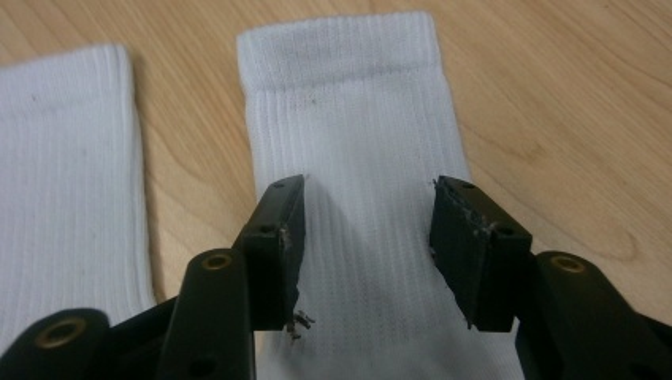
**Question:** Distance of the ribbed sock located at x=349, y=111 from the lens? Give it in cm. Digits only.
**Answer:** 12.2

